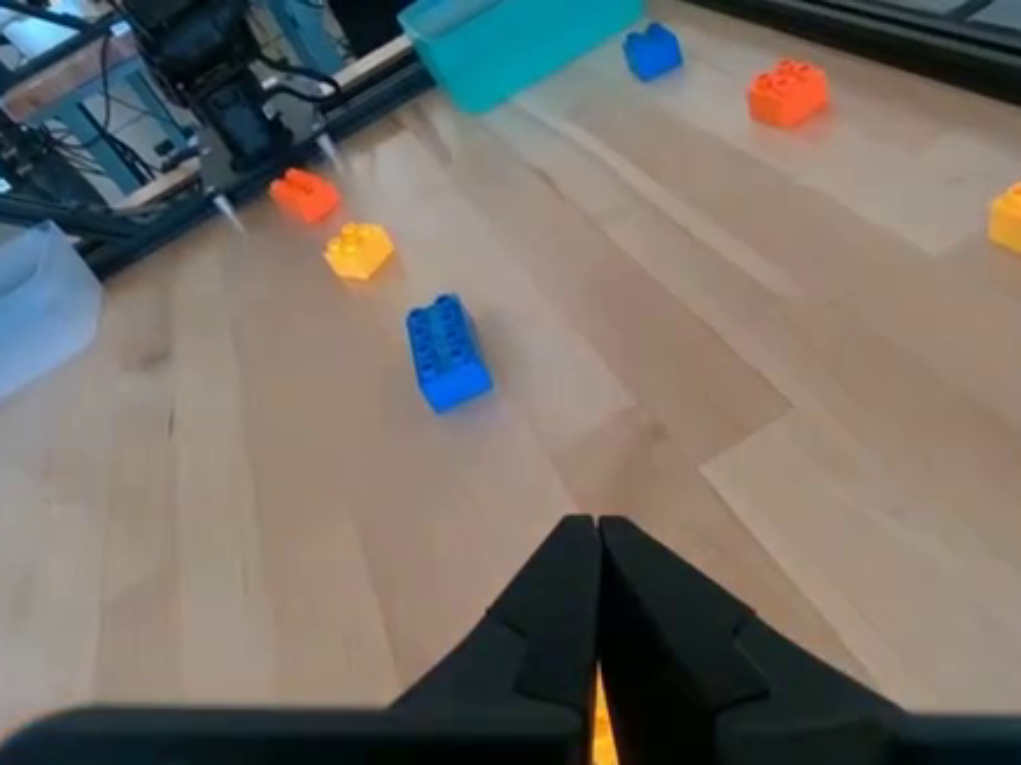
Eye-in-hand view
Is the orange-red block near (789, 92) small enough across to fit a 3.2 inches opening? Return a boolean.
true
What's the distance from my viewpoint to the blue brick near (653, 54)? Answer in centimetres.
53.9 centimetres
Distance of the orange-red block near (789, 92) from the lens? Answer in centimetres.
43.0 centimetres
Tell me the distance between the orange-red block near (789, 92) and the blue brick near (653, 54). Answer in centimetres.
14.3 centimetres
